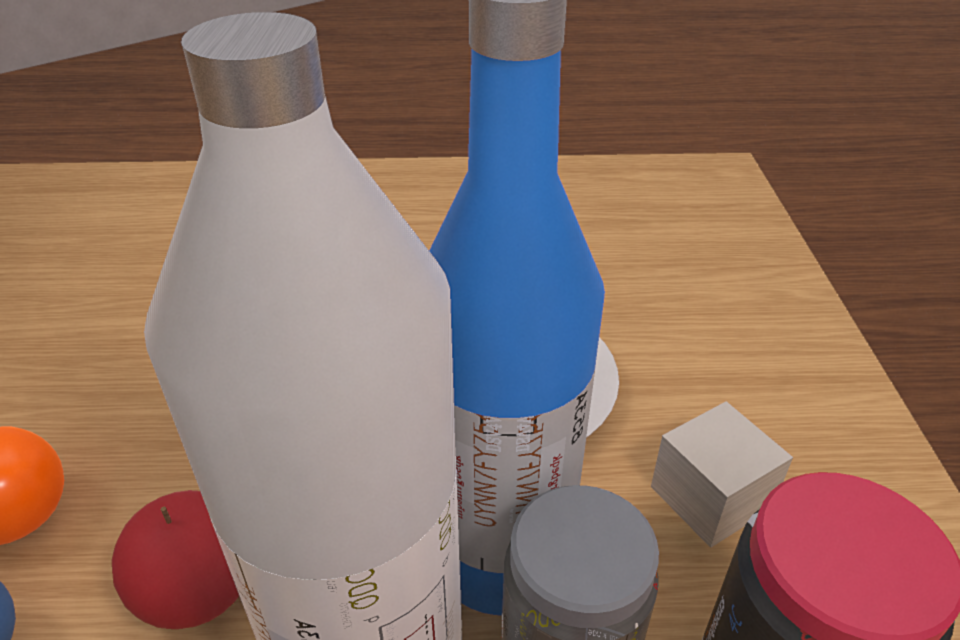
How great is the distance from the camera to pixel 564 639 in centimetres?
29.3

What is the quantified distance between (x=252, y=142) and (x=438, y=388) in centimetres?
8.8

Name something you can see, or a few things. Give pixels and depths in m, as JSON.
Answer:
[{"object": "block", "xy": [718, 471], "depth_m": 0.414}, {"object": "jar", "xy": [579, 568], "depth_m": 0.293}]

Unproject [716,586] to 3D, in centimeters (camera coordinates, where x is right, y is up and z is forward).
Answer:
(12.6, -14.2, 41.3)

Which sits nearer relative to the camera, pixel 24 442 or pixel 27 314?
pixel 24 442

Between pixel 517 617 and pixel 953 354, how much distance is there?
153.4cm

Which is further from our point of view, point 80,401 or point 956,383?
point 956,383

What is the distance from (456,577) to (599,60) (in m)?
2.601

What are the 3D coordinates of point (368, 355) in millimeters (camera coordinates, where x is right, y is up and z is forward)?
(-29, -9, 198)

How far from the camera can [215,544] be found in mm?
371

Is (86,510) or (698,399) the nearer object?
(86,510)

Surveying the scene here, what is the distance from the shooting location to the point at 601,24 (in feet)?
9.640

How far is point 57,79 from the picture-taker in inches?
100.55

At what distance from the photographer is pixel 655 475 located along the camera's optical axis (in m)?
0.454

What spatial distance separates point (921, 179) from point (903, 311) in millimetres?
615

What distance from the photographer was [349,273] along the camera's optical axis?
0.194m

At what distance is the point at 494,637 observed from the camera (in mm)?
391

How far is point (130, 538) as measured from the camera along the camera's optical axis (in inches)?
14.53
